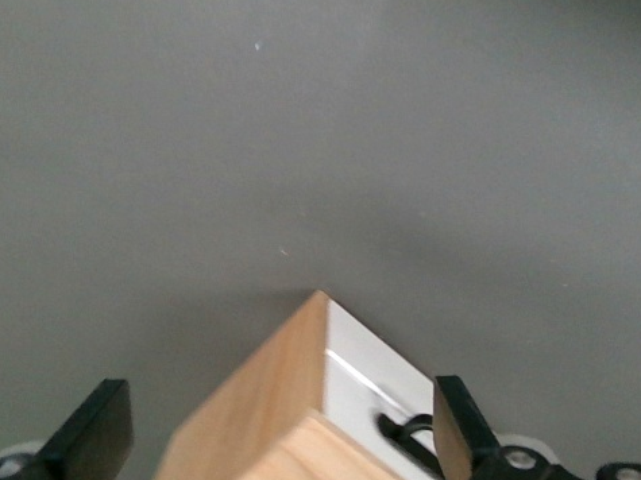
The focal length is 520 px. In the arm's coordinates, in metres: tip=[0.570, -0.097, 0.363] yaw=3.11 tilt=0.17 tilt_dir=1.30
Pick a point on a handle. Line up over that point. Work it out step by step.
Handle: pixel (406, 436)
Where the gripper would land: (321, 183)
Gap right in the picture ≈ 0.068 m
Gap up in the picture ≈ -0.172 m
Picture right, in the arm's axes = (cos(yaw), sin(yaw)) = (cos(3.11), sin(3.11)) = (-1.000, 0.032)
Picture up, in the arm's axes = (-sin(yaw), cos(yaw)) = (-0.032, -1.000)
Move = gap right × picture right + gap up × picture up = 0.068 × (-1.000, 0.032) + (-0.172) × (-0.032, -1.000) = (-0.062, 0.174) m
Target = tip + move = (0.570, -0.097) + (-0.062, 0.174) = (0.508, 0.077) m
Distance to move = √((-0.062)² + 0.174²) = 0.185 m
Lined up before moving (within 0.02 m)? 0.185 ≥ 0.02, so no
